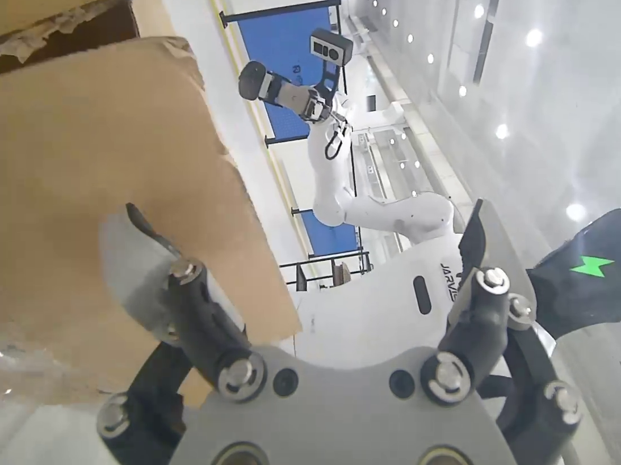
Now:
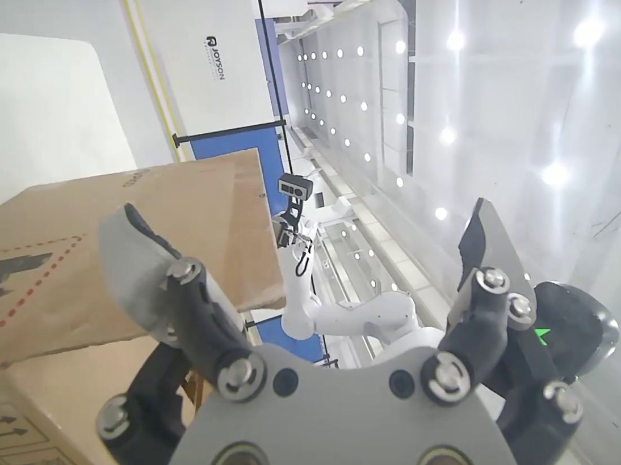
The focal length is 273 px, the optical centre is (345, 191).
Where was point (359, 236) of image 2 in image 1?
[408, 146]
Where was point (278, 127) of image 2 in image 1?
[332, 8]
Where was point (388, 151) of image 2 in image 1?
[456, 52]
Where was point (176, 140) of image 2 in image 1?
[224, 19]
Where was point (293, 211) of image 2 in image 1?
[328, 83]
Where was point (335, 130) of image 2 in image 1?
[398, 22]
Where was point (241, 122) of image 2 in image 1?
[291, 0]
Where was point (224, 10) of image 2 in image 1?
out of view
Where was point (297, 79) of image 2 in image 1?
out of view
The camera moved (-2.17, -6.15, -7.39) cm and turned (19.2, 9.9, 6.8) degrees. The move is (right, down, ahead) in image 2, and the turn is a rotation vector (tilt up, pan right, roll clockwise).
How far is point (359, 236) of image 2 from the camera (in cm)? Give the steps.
In image 1: (408, 146)
Lens distortion: small
With the camera's turn undone = (408, 146) rotated by (-19.2, -9.9, -6.8) degrees = (359, 234)
Shift in y = 234 - 236 = -2 px, too small to triangulate
Depth by eye ≈ 719.3 cm
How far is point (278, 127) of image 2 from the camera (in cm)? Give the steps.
In image 1: (332, 8)
Lens distortion: small
With the camera's turn undone = (332, 8) rotated by (-19.2, -9.9, -6.8) degrees = (275, 122)
Shift in y = 122 - 127 = -5 px, too small to triangulate
Depth by eye ≈ 302.5 cm
